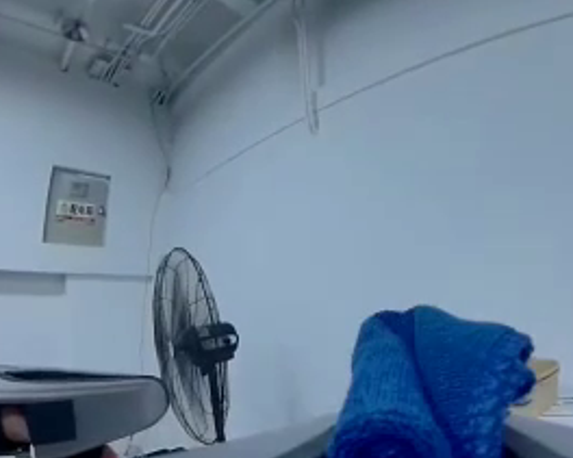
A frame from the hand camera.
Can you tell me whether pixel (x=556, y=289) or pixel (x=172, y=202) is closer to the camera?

pixel (x=556, y=289)

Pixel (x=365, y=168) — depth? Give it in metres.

1.51

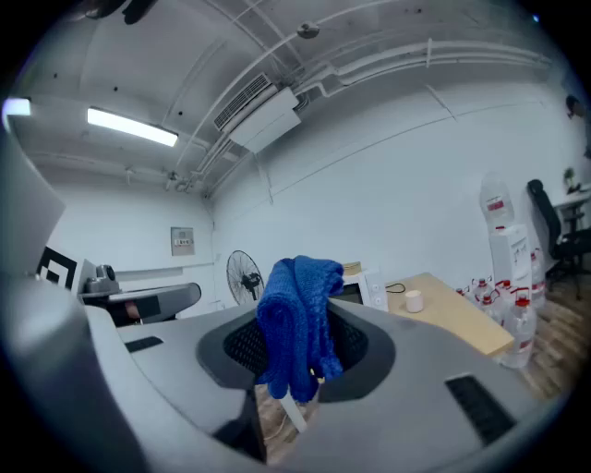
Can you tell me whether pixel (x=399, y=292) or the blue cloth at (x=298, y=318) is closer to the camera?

blue cloth at (x=298, y=318)

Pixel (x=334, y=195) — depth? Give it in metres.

1.63

